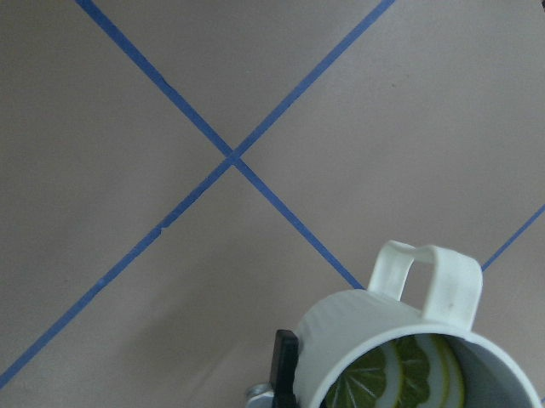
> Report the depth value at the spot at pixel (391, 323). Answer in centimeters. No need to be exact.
20cm.
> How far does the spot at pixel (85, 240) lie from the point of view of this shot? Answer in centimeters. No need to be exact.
39cm.
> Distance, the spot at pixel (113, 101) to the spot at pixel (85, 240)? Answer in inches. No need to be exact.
5in.
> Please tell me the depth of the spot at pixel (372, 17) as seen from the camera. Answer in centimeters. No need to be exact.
41cm.
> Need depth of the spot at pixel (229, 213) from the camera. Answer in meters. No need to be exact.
0.43m.
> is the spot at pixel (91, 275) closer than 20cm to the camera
No.
